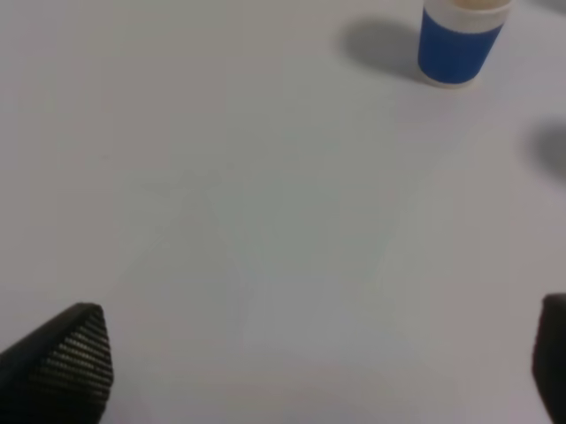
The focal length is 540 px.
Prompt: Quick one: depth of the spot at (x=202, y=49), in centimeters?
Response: 52.4

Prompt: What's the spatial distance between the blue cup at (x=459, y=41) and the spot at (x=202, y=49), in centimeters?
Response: 23.7

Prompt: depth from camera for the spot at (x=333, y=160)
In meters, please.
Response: 0.428

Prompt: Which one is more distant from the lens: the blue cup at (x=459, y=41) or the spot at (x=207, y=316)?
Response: blue cup at (x=459, y=41)

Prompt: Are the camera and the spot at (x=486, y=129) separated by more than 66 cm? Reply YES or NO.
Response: NO

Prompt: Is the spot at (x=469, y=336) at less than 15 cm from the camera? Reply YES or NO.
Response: NO

